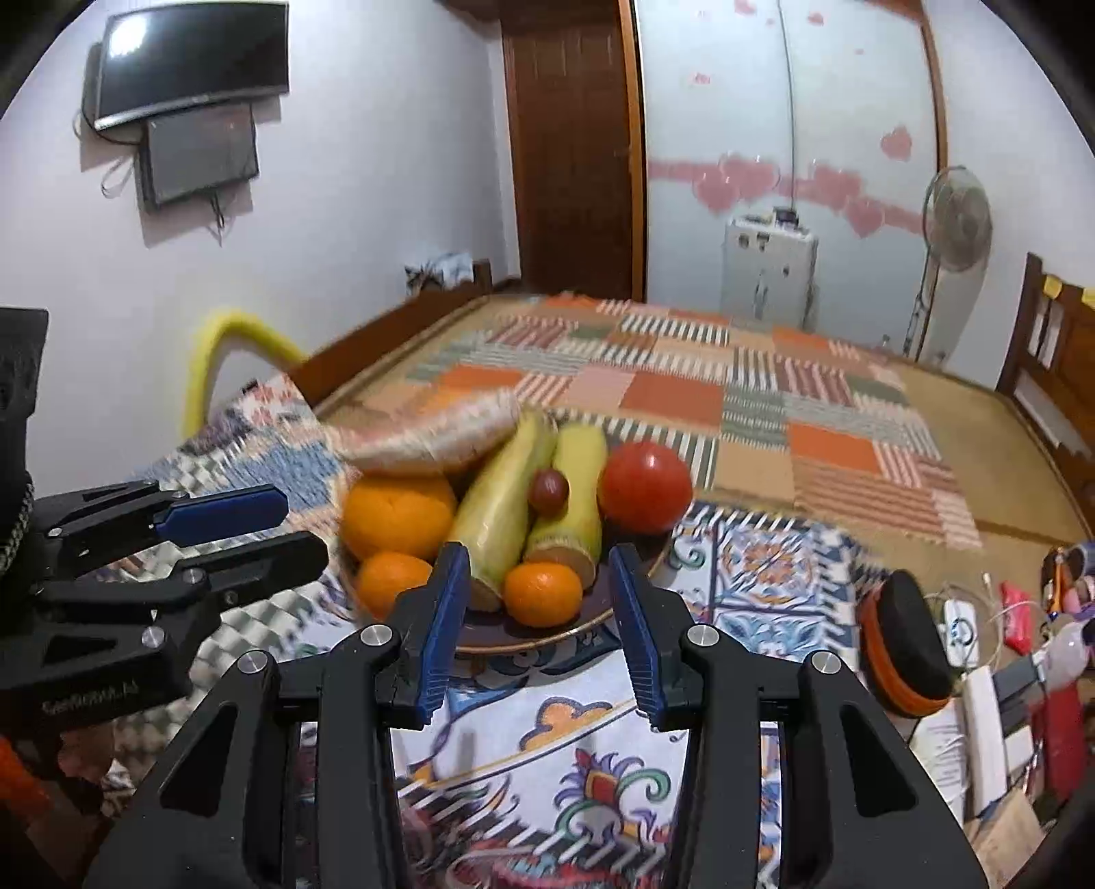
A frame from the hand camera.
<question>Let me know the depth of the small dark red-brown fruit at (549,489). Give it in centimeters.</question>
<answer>19.8 centimeters</answer>
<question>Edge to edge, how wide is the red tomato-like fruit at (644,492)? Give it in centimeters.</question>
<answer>4.6 centimeters</answer>
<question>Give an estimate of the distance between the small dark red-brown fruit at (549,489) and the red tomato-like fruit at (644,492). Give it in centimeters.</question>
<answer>4.5 centimeters</answer>
